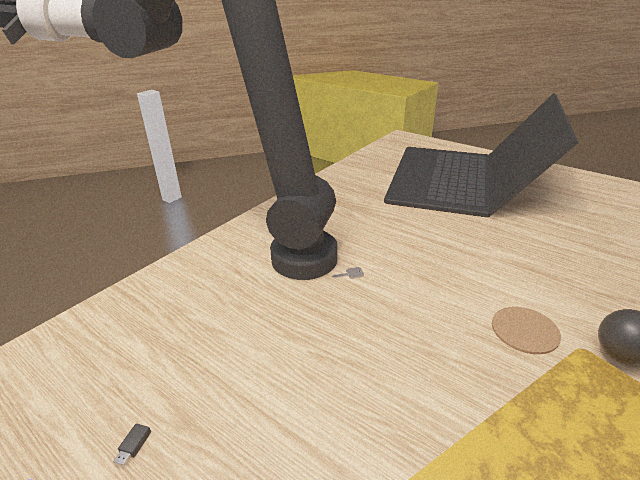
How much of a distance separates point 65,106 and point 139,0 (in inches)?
84.62

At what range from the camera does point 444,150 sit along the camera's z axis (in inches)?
43.17

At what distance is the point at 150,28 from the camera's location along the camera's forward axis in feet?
1.948

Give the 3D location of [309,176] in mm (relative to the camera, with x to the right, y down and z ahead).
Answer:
(-15, -91, 625)

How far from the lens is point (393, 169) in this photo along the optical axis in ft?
3.390

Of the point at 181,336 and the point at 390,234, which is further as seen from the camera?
the point at 390,234

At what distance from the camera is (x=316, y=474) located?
0.426m

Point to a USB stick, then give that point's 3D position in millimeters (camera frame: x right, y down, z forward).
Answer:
(132, 444), at (-192, 209, 445)

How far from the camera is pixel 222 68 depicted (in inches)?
97.18

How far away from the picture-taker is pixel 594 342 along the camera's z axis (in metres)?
0.564

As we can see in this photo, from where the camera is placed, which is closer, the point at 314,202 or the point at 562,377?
the point at 562,377

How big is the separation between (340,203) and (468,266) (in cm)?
29.9

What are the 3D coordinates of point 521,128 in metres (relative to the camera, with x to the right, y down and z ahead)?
(0.458, -0.253, 0.987)

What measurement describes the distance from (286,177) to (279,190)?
0.089ft

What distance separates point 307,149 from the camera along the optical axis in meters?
0.615

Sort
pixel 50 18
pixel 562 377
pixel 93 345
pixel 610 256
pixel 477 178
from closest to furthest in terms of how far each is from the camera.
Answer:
pixel 562 377
pixel 93 345
pixel 50 18
pixel 610 256
pixel 477 178

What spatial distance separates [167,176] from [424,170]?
1.542 meters

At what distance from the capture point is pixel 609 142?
283.2cm
